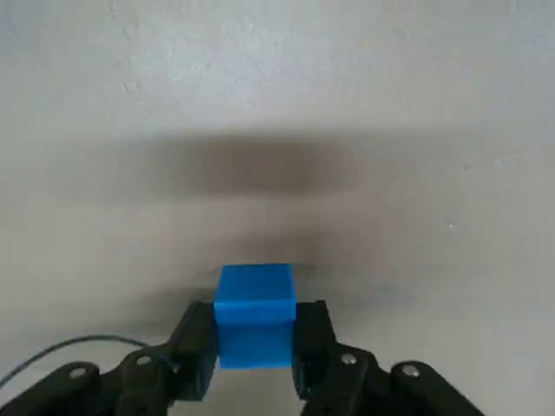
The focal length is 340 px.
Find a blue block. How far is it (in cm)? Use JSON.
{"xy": [255, 305], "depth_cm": 12.4}
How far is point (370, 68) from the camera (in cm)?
14.7
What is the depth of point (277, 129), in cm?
15.3
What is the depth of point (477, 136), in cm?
15.9
